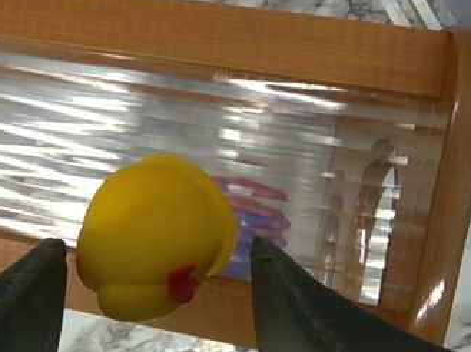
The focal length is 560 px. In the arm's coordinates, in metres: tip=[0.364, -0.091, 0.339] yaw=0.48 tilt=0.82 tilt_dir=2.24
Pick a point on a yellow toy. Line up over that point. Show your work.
Yellow toy: at (158, 233)
Where the gripper would land: (157, 247)
Offset right in the picture: about 0.005 m
Offset up in the picture: about 0.007 m
Picture right, in the arm's axes = (cos(yaw), sin(yaw)) = (cos(0.48), sin(0.48)) = (0.887, 0.462)
Picture up, in the arm's axes = (-sin(yaw), cos(yaw)) = (-0.462, 0.887)
Move = offset right * picture right + offset up * picture up = 0.005 * (0.887, 0.462) + 0.007 * (-0.462, 0.887) = (0.001, 0.009) m
New position = tip + move = (0.364, -0.091) + (0.001, 0.009) = (0.365, -0.082) m
Length of the move = sqrt(0.001^2 + 0.009^2) = 0.009 m
Lined up already (within 0.02 m)? 0.009 < 0.02, so yes
